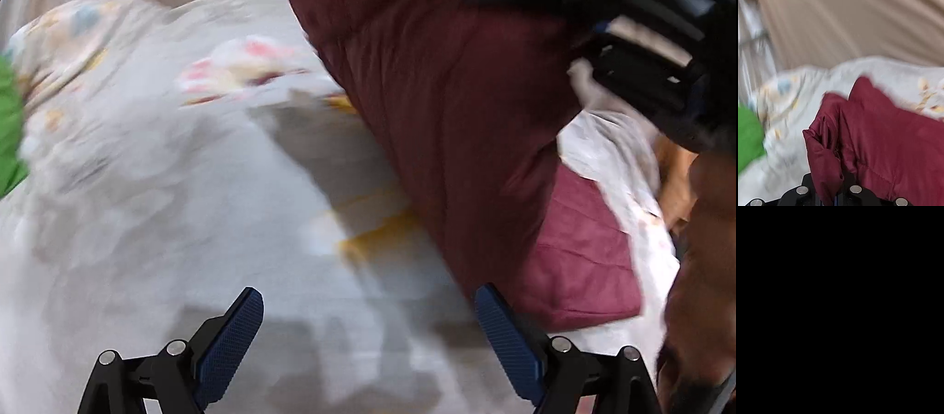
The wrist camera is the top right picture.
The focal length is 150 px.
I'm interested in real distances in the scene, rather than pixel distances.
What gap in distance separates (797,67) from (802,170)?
0.582 m

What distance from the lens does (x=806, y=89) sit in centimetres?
65.6

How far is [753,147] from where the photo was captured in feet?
1.386

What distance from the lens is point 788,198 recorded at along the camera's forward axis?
56mm

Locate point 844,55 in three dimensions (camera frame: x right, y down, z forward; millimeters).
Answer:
(17, -203, 606)

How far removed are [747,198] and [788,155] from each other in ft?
0.606

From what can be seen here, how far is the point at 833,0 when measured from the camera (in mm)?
425

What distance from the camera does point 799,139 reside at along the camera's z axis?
45.0 centimetres

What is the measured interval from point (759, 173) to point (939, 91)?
22.21 inches

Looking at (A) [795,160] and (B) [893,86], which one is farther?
(B) [893,86]

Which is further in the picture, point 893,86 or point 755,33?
point 755,33

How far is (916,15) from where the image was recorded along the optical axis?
0.333 meters

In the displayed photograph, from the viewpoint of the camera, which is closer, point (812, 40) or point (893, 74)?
point (893, 74)

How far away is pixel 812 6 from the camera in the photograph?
47.5 cm

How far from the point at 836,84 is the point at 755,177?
1.440ft

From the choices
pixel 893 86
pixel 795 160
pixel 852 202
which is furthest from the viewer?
pixel 893 86

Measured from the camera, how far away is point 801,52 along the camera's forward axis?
2.266 feet

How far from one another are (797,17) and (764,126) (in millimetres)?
482

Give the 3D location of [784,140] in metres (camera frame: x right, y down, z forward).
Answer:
(-0.189, 0.123, 0.462)

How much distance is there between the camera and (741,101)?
54.7 cm

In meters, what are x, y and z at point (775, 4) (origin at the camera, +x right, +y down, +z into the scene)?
(-0.273, -0.459, 0.505)

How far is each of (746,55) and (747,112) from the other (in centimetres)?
28.1

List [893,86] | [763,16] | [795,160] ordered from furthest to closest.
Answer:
[763,16] > [893,86] > [795,160]
